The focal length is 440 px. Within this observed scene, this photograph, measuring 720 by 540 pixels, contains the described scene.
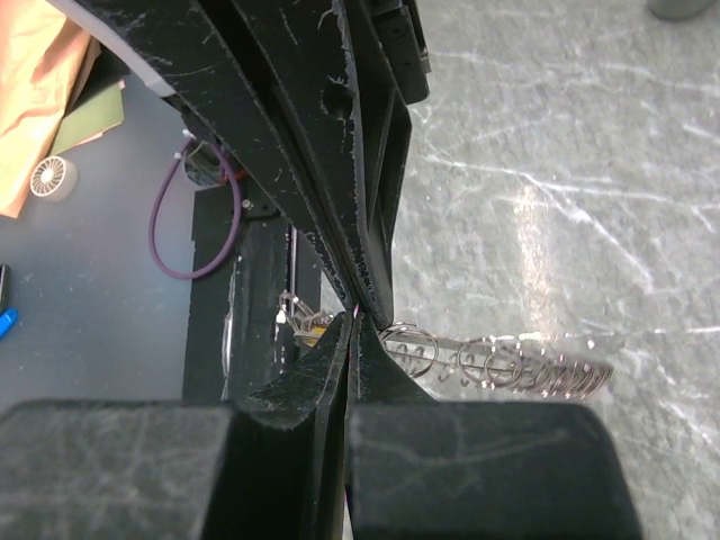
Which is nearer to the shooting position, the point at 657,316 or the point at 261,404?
the point at 261,404

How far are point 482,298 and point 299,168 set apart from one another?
0.33 metres

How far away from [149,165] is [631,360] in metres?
0.59

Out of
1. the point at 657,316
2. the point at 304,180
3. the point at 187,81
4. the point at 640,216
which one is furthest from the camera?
the point at 640,216

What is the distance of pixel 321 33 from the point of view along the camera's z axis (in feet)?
0.31

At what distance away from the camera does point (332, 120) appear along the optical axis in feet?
0.36

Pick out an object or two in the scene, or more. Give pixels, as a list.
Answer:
- keyring (506,362)

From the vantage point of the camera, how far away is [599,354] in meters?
0.38

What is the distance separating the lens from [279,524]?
50 millimetres

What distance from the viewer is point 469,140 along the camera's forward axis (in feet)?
1.55

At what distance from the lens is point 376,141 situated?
143mm

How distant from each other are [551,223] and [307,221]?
35.4 cm

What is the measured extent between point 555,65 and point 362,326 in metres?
0.46

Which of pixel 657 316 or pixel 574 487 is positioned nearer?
pixel 574 487

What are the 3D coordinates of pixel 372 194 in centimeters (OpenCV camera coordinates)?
(0.1, -2.3, 13.7)

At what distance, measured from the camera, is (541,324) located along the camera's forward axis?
403 millimetres

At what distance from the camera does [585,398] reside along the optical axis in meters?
0.38

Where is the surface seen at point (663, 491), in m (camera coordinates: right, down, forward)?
(0.233, 0.176, 0.345)
